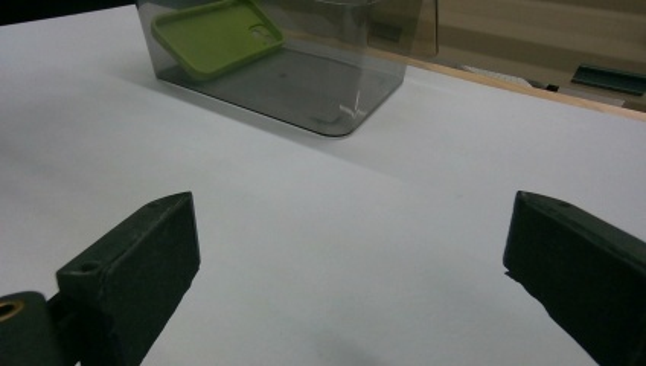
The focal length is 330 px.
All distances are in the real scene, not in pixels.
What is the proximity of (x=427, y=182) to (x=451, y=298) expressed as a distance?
9.1 centimetres

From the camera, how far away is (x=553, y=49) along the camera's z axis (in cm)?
114.2

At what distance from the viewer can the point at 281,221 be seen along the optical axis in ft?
0.63

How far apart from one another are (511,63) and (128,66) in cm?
131.5

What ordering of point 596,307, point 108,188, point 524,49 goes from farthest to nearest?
point 524,49 → point 108,188 → point 596,307

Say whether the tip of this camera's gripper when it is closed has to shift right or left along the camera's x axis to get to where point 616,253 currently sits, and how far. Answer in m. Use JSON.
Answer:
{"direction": "right", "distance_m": 0.048}

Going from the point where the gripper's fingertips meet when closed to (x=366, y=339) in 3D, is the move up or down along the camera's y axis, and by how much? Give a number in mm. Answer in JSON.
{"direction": "down", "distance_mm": 59}

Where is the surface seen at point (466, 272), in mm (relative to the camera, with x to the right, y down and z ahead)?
(76, 46, 173)

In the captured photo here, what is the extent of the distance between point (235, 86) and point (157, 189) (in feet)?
0.39

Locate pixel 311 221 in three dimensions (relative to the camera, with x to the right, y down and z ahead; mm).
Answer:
(-6, 22, 194)

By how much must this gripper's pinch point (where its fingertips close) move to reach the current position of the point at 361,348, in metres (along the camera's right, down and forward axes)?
(0.008, 0.061, 0.026)

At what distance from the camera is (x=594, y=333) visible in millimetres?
69

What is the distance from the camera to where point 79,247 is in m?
0.17

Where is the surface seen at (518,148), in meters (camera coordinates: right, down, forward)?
(0.164, -0.029, 0.274)

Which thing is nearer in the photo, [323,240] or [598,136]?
[323,240]

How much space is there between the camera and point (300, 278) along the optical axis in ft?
0.54

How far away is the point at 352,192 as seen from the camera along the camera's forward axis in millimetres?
217

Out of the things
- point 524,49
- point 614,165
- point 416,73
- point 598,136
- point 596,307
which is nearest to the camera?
point 596,307

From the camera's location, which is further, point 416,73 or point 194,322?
point 416,73

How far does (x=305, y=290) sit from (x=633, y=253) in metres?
0.12

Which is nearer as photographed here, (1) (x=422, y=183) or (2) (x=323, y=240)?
(2) (x=323, y=240)

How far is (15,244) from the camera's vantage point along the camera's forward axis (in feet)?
0.55

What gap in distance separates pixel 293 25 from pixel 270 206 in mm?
125

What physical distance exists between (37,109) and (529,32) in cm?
138.9

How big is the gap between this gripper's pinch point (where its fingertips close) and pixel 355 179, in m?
0.12

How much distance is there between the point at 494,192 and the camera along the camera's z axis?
8.91 inches

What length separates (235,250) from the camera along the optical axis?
0.17 meters
